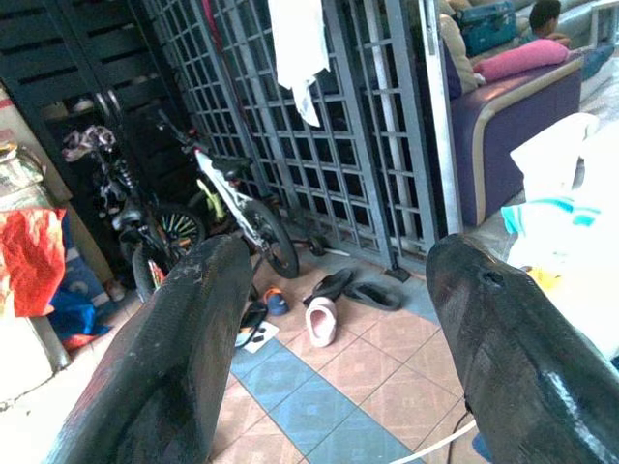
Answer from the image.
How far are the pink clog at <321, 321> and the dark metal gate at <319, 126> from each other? My estimate is 70.1 cm.
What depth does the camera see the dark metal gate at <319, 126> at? Approximately 145.0 cm.
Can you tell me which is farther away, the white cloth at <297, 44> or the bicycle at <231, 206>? The bicycle sits farther back.
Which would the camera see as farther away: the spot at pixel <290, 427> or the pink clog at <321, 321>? That would be the pink clog at <321, 321>.
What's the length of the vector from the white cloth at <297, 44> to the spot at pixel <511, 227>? Looks like 108.4 cm.
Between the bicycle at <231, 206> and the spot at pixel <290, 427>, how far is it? That's roughly 100.3 cm.
